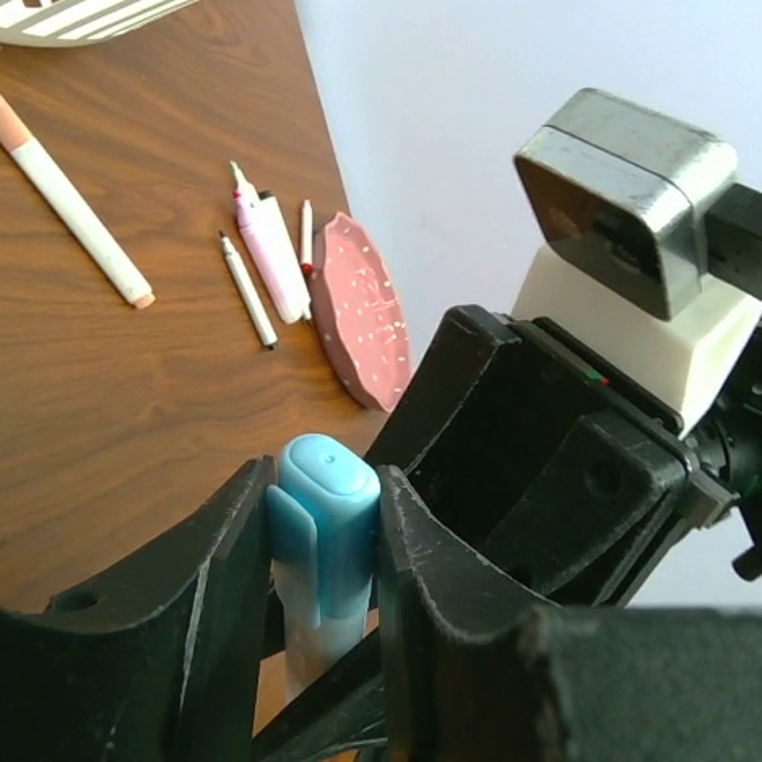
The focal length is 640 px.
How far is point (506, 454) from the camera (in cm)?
17.6
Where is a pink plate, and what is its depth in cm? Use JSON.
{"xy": [358, 314], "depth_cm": 61.6}
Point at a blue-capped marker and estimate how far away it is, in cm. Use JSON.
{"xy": [322, 502], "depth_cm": 12.2}
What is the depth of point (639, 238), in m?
0.127
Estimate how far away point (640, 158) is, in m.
0.126
